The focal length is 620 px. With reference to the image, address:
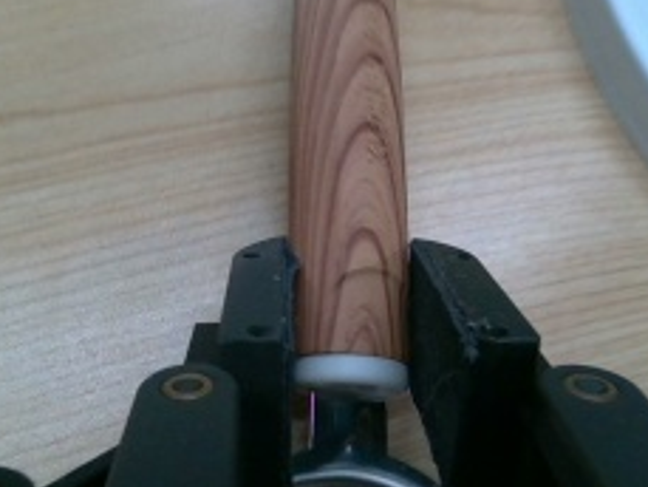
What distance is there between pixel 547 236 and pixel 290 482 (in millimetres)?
78

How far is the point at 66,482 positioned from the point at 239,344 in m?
0.025

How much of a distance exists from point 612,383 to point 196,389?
0.049 m

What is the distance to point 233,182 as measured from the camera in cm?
12.2

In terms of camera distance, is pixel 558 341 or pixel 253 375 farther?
pixel 558 341

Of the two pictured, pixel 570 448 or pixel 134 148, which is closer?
pixel 570 448

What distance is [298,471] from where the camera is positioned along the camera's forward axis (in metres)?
0.084

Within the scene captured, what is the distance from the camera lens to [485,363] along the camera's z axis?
73 millimetres

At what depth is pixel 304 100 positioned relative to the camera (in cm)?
11.6

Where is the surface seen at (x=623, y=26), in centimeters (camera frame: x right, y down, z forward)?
(6.2, -4.5, 13.3)

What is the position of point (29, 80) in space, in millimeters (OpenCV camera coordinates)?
(-61, -33, 125)

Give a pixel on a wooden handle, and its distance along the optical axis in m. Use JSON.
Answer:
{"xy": [346, 114], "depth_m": 0.104}

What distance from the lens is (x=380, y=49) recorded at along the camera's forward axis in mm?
116

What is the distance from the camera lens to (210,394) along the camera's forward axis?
0.068 metres

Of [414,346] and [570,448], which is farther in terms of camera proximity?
[414,346]

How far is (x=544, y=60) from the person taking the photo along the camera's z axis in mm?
142

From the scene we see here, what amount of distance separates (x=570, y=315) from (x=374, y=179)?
5.5cm

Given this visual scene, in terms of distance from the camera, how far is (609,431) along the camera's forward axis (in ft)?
0.211
